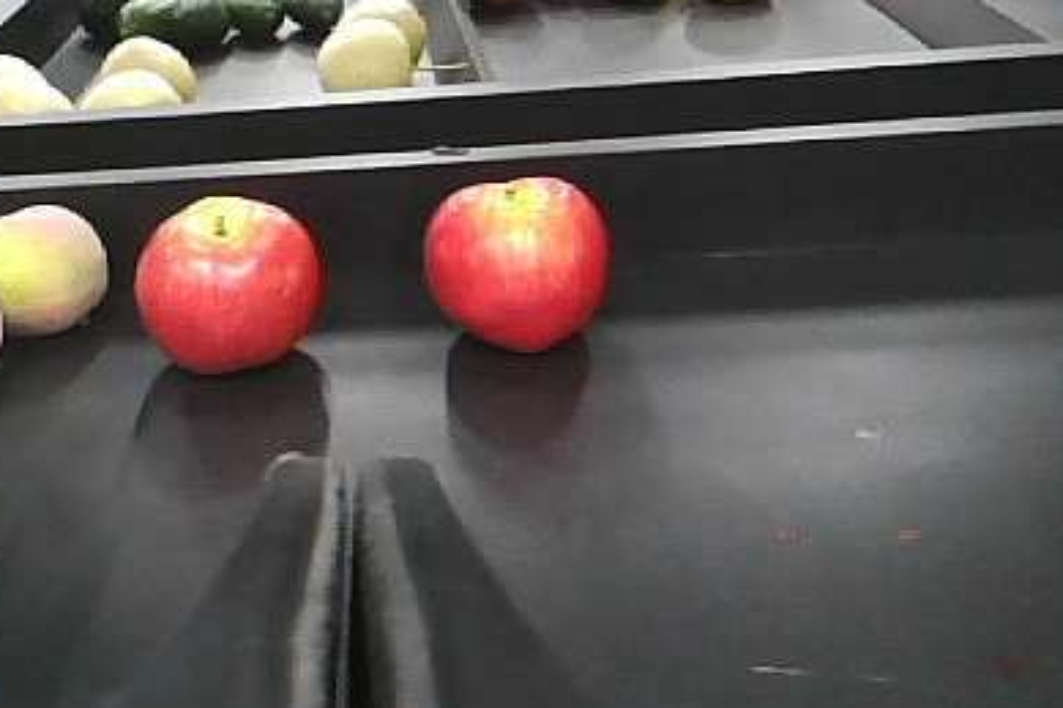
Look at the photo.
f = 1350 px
In the real world, how wide is the apple at [520, 250]?
Answer:
9.5 centimeters
